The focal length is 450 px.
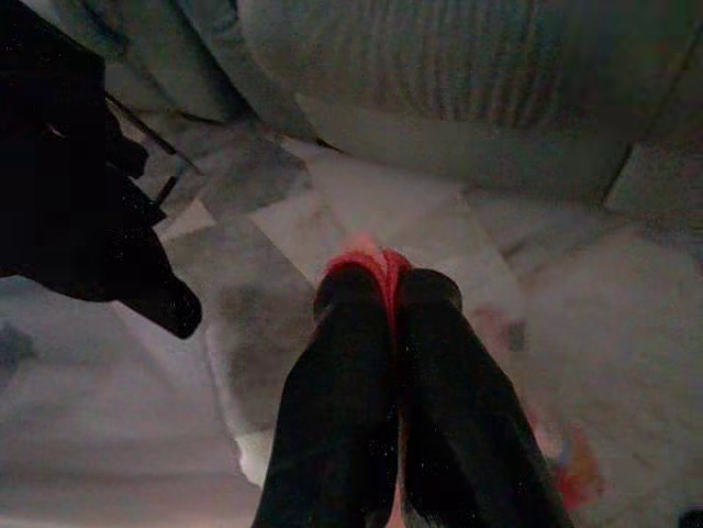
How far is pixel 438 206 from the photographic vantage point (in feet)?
2.712

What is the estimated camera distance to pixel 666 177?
1.747 feet

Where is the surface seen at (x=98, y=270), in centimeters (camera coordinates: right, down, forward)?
(-17.5, 0.2, 30.6)

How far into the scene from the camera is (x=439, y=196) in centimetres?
83.5

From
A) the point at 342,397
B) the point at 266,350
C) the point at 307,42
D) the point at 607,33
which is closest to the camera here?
the point at 342,397

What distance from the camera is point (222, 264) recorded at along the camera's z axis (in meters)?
0.876

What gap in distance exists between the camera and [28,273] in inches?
11.37

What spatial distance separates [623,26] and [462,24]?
14.6 centimetres

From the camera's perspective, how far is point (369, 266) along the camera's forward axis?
0.301 feet

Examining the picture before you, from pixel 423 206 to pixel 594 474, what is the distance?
19.50 inches

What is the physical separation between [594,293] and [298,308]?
48.4cm

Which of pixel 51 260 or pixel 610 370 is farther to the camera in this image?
pixel 610 370

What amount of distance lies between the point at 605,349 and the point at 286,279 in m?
0.532

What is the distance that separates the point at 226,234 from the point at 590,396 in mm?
695

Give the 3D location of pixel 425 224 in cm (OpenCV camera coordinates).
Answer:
(13.2, -7.7, 81.7)

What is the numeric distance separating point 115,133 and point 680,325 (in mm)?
751

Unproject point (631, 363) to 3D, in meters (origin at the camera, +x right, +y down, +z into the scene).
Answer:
(0.390, 0.135, 0.623)

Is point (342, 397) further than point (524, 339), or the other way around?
point (524, 339)

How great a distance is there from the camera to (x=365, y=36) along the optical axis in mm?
511

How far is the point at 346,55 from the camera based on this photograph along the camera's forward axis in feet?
1.767

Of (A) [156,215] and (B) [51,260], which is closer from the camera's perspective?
(B) [51,260]

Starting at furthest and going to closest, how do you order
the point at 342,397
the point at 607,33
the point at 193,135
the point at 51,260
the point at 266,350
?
the point at 193,135 → the point at 266,350 → the point at 607,33 → the point at 51,260 → the point at 342,397

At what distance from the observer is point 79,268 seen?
0.974 feet
